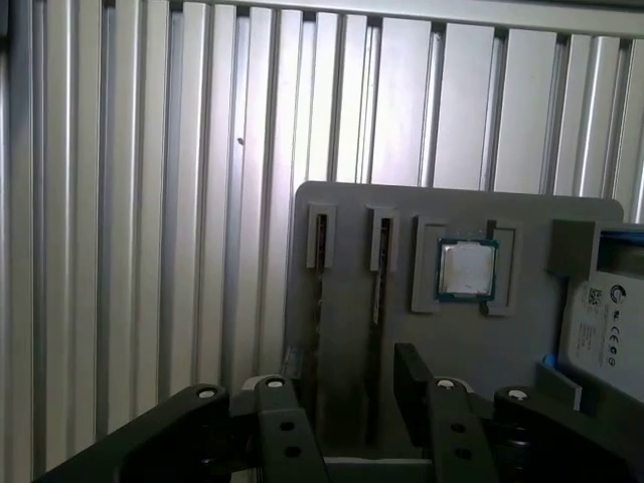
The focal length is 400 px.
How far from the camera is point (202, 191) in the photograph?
247 mm

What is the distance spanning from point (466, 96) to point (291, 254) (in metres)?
0.146

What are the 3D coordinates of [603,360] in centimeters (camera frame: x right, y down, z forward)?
(15.2, 6.2, 21.3)

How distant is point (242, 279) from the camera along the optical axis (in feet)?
0.828

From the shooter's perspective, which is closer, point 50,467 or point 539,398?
point 539,398

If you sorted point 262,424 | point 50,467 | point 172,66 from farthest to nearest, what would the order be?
point 50,467
point 172,66
point 262,424

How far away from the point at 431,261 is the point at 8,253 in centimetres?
26.3

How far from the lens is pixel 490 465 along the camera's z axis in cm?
7.4

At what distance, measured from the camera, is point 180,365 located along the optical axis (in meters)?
0.257

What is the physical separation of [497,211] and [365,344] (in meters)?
0.115

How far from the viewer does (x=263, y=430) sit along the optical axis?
0.289 ft

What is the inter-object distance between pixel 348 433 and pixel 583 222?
18.6cm

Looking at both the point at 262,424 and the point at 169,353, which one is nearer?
the point at 262,424

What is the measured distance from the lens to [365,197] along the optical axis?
9.42 inches

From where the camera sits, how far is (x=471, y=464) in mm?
74

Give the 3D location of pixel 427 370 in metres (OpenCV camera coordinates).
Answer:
(0.033, 0.039, 0.124)

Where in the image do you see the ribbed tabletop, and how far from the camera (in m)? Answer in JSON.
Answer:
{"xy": [122, 201], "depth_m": 0.246}

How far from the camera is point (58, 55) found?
0.236m
